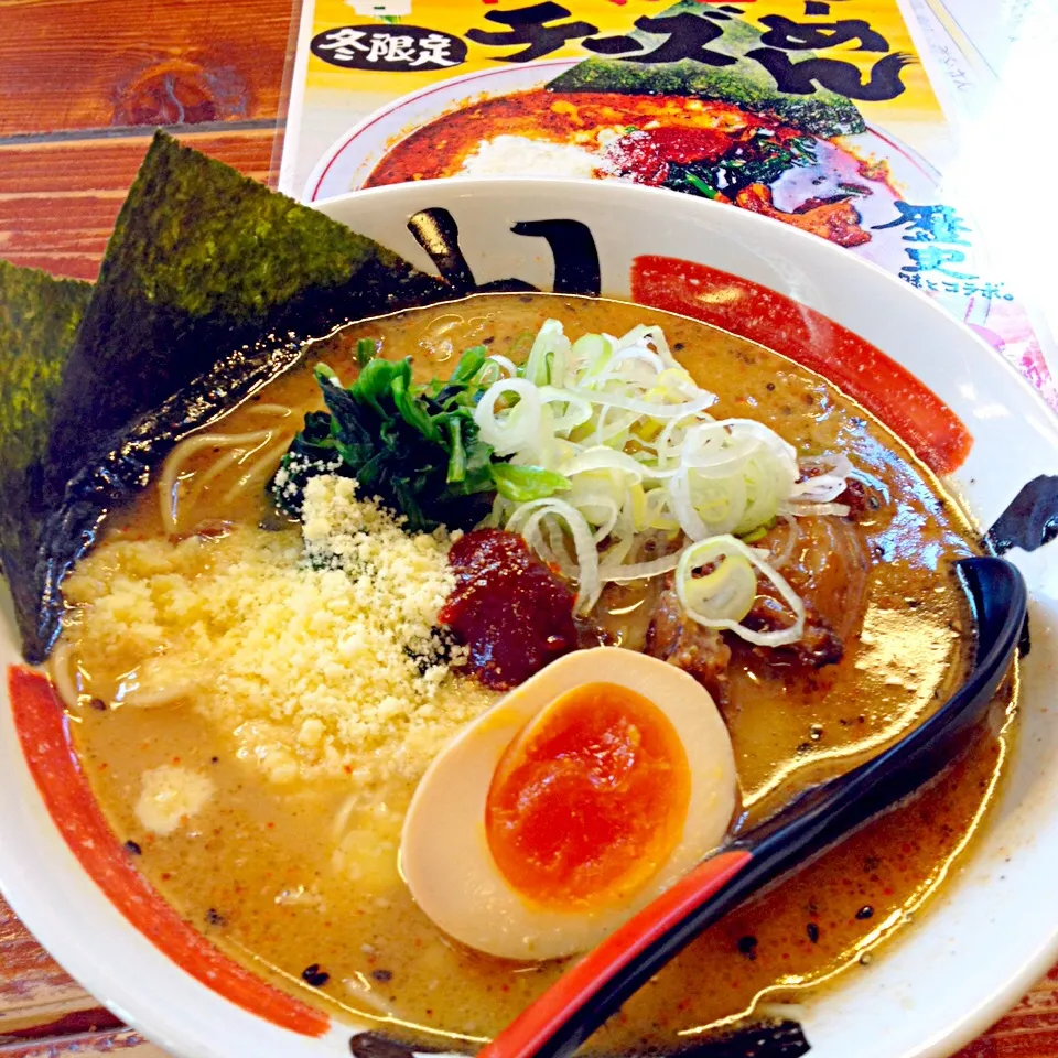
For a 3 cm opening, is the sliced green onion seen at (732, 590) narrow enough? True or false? true
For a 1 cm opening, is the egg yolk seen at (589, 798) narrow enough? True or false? false
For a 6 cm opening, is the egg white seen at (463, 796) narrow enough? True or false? true
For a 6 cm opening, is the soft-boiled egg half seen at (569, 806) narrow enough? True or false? true
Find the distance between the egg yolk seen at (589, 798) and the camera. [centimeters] 18.6
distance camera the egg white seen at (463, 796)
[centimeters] 18.5
